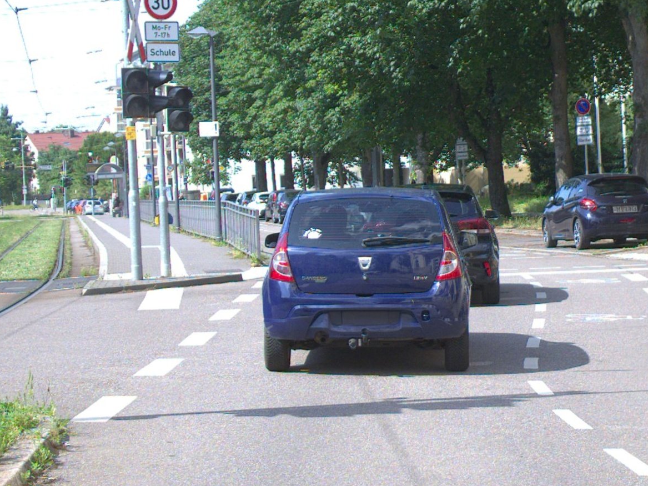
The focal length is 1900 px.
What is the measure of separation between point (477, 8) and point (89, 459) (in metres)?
42.3

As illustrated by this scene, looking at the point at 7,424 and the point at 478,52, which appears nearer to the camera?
the point at 7,424

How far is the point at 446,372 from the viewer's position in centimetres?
1548

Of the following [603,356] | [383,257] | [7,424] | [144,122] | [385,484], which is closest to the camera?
[385,484]

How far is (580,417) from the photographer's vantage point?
12428 mm

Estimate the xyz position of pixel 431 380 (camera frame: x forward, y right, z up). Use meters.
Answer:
(14.83, 0.84, -1.06)

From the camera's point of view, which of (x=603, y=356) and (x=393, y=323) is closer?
(x=393, y=323)

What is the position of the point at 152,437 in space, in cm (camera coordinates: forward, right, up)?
(1160, -104, -117)

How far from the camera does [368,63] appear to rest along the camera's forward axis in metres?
55.2

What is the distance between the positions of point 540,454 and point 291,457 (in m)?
1.44

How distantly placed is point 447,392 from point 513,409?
1053 mm

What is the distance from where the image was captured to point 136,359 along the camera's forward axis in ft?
55.3

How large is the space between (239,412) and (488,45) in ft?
139

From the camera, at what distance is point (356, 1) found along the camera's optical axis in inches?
2025

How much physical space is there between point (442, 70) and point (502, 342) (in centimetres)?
4199

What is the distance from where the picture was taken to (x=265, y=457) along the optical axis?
10.8 meters

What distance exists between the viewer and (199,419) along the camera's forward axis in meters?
12.4

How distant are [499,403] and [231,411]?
1883 millimetres

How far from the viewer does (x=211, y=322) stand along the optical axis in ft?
68.0

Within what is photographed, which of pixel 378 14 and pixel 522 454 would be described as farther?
pixel 378 14

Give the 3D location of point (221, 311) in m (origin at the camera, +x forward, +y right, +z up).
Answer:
(22.43, -1.20, -0.80)

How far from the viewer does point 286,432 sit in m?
11.7

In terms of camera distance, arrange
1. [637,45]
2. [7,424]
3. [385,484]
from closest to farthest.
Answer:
[385,484]
[7,424]
[637,45]
